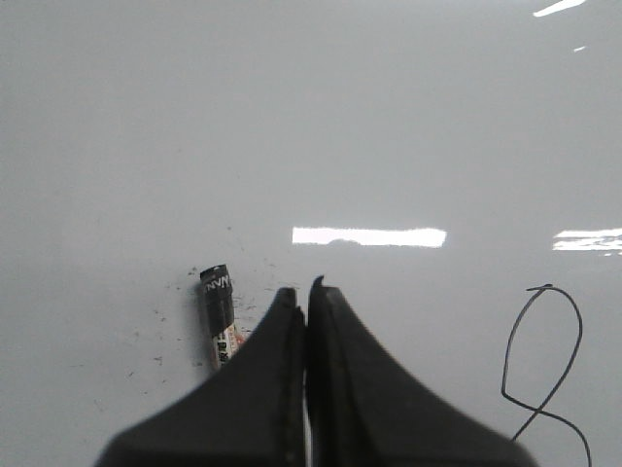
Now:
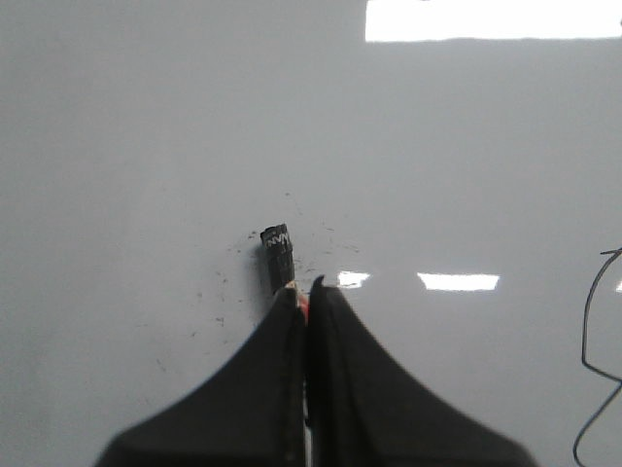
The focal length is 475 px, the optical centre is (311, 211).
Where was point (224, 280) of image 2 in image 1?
[163, 319]
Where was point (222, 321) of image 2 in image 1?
[160, 360]
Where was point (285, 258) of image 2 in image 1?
[224, 303]
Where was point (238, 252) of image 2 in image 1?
[177, 290]
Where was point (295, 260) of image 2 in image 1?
[236, 297]
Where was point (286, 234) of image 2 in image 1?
[226, 277]
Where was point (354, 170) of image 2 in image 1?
[297, 206]
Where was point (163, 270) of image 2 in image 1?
[98, 309]
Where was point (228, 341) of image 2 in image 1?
[167, 379]
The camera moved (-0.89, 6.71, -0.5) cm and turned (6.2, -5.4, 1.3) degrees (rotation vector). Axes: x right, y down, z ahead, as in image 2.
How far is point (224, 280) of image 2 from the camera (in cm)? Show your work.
Same point in image 1: (163, 319)
Lens distortion: small
Corrected for the turn = (163, 319) rotated by (-6.2, 5.4, -1.3) degrees = (210, 374)
Disparity in y = 374 − 280 = 94 px
Pixels from centre = 374 − 211 = 163 px
Depth = (focal length × move down − pixels from centre × move ahead) / disparity = (475 × 6.71 − 163 × (-0.5)) / 94 = (3187.25 − (-81.5)) / 94 = 3268.75 / 94 = 34.8 cm
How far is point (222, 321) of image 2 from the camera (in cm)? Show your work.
Same point in image 1: (160, 360)
Lens distortion: small
Corrected for the turn = (160, 360) rotated by (-6.2, 5.4, -1.3) degrees = (207, 417)
Disparity in y = 417 − 321 = 96 px
Pixels from centre = 417 − 211 = 206 px
Depth = (focal length × move down − pixels from centre × move ahead) / disparity = (475 × 6.71 − 206 × (-0.5)) / 96 = (3187.25 − (-103)) / 96 = 3290.25 / 96 = 34.3 cm
